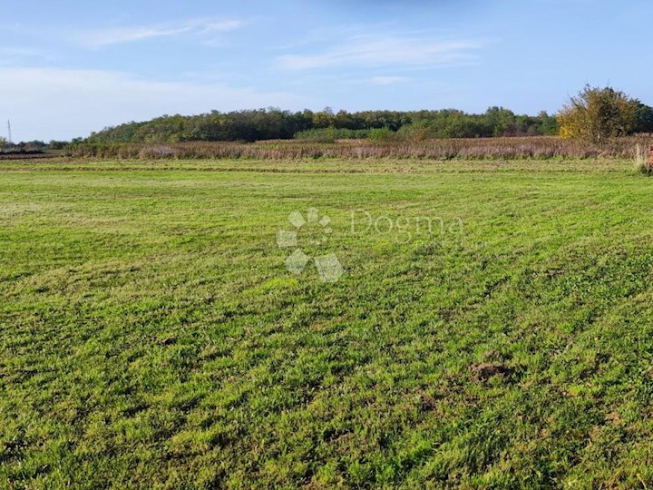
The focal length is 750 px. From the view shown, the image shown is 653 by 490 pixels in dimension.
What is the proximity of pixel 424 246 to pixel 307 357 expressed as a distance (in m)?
4.89

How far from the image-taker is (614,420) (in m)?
4.11

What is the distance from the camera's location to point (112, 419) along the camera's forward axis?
4470mm

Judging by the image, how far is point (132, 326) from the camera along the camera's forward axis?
257 inches

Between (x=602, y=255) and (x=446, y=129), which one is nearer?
(x=602, y=255)

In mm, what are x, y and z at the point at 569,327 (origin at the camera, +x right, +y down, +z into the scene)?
(1937, 656, 5889)

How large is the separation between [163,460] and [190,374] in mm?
1305

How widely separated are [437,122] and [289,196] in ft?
205

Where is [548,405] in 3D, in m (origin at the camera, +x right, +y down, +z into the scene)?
(1.31, 0.95, 4.36)

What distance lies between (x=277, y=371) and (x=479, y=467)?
1873mm

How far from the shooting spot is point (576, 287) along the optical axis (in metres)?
7.32

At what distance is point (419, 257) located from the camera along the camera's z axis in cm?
925

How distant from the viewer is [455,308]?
6673mm

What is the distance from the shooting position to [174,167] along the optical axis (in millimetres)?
37484

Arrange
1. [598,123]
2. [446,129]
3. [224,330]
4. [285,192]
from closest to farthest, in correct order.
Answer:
[224,330] < [285,192] < [598,123] < [446,129]

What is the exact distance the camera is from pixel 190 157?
46.8 metres

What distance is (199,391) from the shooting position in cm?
486

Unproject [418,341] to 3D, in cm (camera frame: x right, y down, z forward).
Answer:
(70, 74, 571)

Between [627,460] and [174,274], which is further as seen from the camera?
[174,274]

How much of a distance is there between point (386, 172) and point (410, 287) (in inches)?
832

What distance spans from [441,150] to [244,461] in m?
36.0

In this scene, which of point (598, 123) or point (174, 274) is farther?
point (598, 123)

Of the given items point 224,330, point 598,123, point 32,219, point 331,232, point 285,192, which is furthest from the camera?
point 598,123
